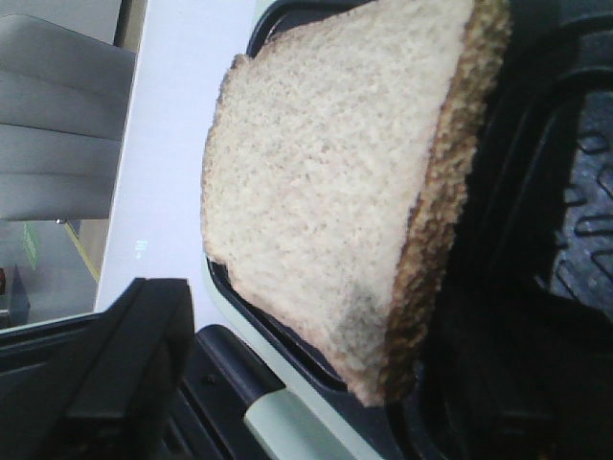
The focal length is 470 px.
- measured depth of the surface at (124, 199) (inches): 19
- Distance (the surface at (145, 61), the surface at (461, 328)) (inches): 18
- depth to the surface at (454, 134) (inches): 5
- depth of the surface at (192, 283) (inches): 14
